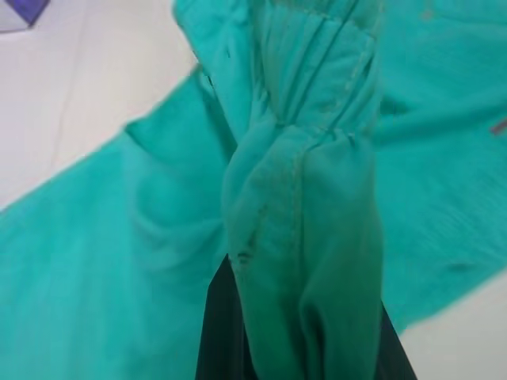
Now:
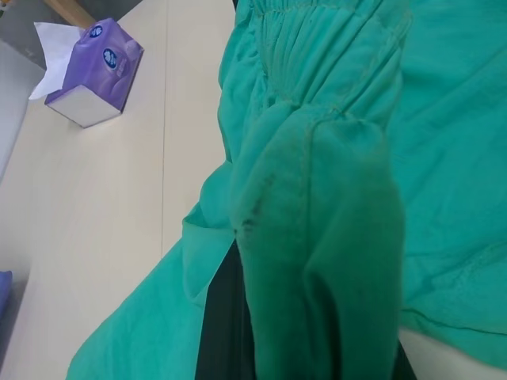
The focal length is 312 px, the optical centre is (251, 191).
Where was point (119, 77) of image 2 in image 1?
out of view
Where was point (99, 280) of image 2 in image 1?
out of view
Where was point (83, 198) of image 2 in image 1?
out of view
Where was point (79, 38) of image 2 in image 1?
out of view
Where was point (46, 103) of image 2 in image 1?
out of view
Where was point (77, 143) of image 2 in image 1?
out of view
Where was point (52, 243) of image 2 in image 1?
out of view
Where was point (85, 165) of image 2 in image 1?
out of view
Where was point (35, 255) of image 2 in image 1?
out of view
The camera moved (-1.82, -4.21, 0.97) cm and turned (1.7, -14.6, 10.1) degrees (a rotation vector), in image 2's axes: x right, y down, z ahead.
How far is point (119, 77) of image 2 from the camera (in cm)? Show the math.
Match in image 1: out of view, so can't triangulate
Depth by eye ≈ 42.7 cm
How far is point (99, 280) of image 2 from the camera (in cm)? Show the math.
Match in image 1: out of view, so can't triangulate
Depth by eye ≈ 29.0 cm
